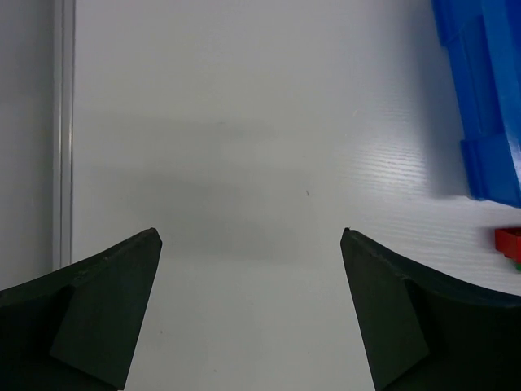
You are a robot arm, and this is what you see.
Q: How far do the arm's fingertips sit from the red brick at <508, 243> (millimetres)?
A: 239 mm.
